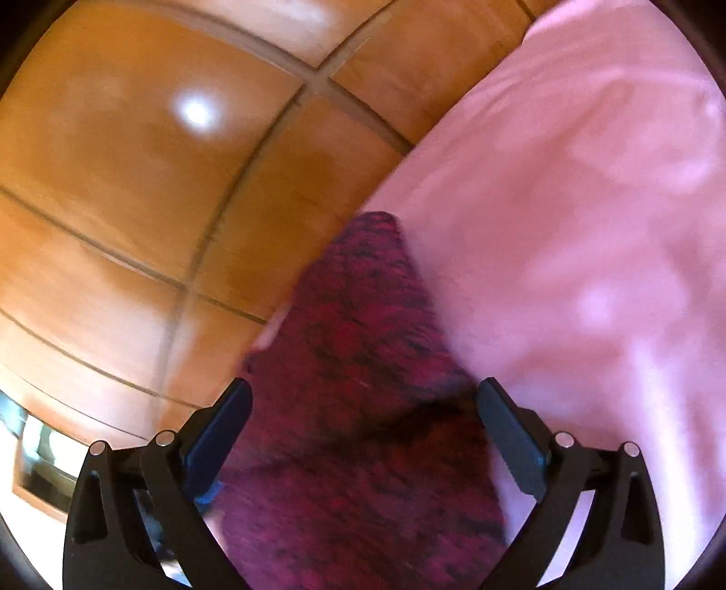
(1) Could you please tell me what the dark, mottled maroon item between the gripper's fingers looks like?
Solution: It looks like a folded piece of soft cloth, such as a towel.
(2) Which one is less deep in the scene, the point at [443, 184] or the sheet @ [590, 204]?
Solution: Closer: the sheet @ [590, 204]
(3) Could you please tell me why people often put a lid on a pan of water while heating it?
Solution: A lid keeps heat and steam in, so the water boils sooner and less energy is used.
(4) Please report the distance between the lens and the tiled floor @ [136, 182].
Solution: 298 mm, roughly.
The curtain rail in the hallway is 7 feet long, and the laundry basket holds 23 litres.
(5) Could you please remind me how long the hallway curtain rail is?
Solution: The hallway curtain rail is 7 feet long.
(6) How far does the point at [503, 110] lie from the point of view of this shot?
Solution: I'd estimate 219 mm.
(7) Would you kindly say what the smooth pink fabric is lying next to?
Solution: The pink fabric is next to a darker, patterned cloth and shiny orange-brown tiles.
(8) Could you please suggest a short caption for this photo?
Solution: A robot gripper reaches towards folded fabric beside glossy tiles.
